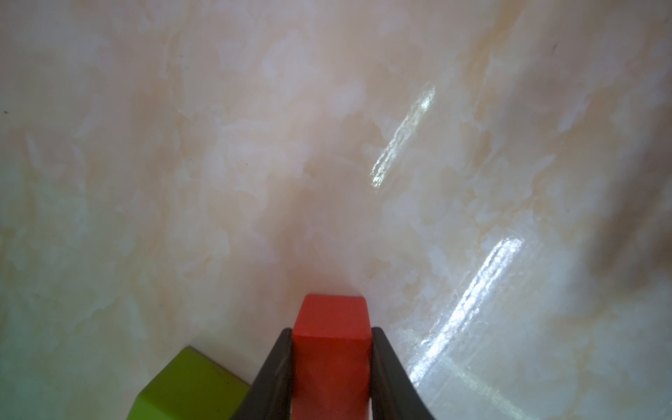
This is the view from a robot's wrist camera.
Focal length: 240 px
Compute the distance between the fingertips and the red building block near x=331, y=349.
0.014 metres

